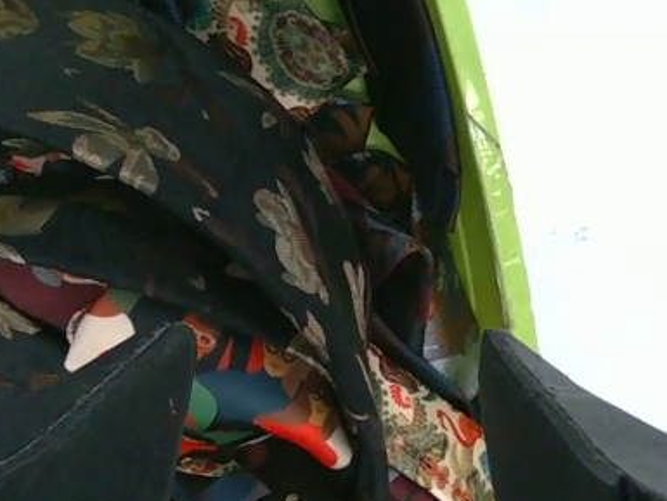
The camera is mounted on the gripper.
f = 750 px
> Looking at this photo, would you say pixel (421, 363) is nearer to the camera than pixel (51, 217)? Write 1 for yes and 0 for no.
0
> Which is nearer to us in this shot, pixel (305, 39) or pixel (541, 470)? Tell me briefly.
Between pixel (305, 39) and pixel (541, 470), the one more in the foreground is pixel (541, 470).
> is pixel (283, 293) behind pixel (394, 229) depth-wise
Write 1 for yes and 0 for no.
0
> Given 670 millimetres, is pixel (608, 16) nearer the camera than that? Write 1 for yes and 0 for no.
1
